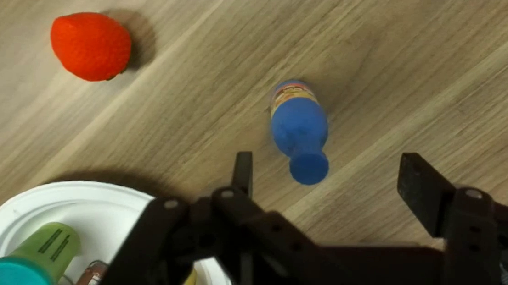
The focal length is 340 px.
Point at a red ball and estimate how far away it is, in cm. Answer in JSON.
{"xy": [89, 46], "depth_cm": 19.8}
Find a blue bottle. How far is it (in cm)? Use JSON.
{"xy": [300, 124], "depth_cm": 17.3}
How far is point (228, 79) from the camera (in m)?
0.24
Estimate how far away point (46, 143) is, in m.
0.26
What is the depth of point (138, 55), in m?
0.24
